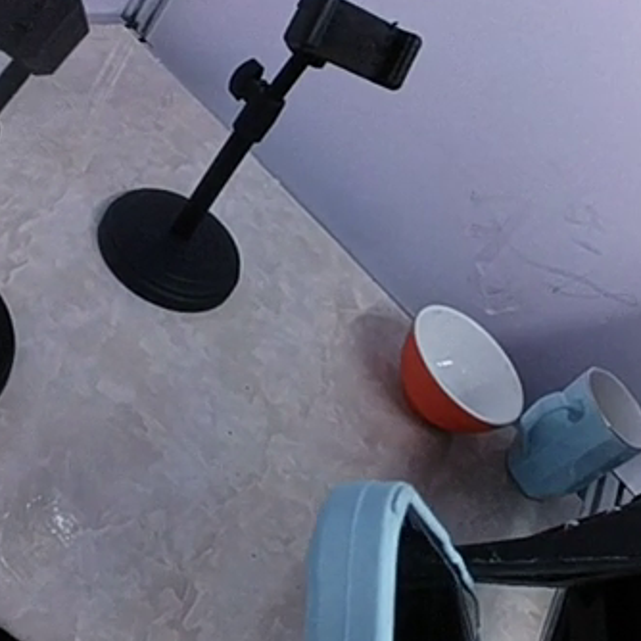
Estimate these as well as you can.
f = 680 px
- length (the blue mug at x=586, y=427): 0.128 m
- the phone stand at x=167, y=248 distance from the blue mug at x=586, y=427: 0.345 m
